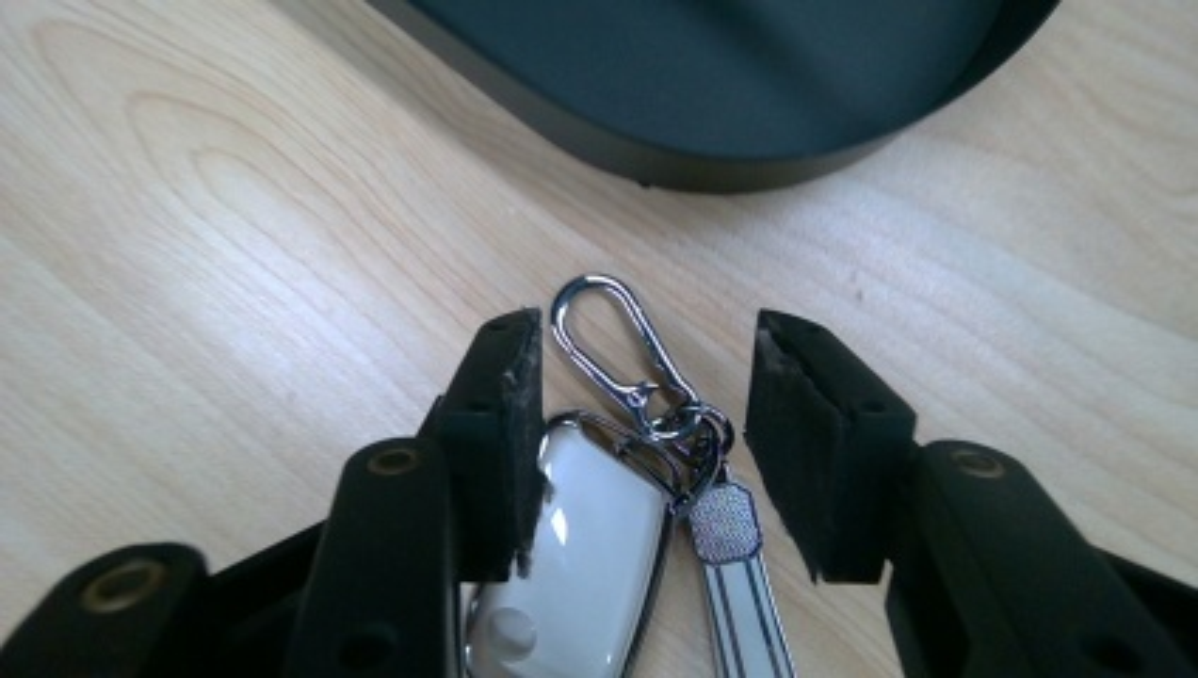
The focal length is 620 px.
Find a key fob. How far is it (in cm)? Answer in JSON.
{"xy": [555, 625], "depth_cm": 13.7}
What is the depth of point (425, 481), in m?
0.07
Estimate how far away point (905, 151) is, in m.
0.15
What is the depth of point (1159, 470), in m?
0.15
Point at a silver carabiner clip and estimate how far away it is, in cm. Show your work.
Position in the image: (671, 427)
Edges: (566, 286), (694, 429)
Size in pixels = sqrt((694 - 566)^2 + (429 - 286)^2) = 192 px
Actual size ≈ 4.6 cm
Distance = focal length * actual size / size in pixels = 620 * 4.6 / 192 = 14.9 cm
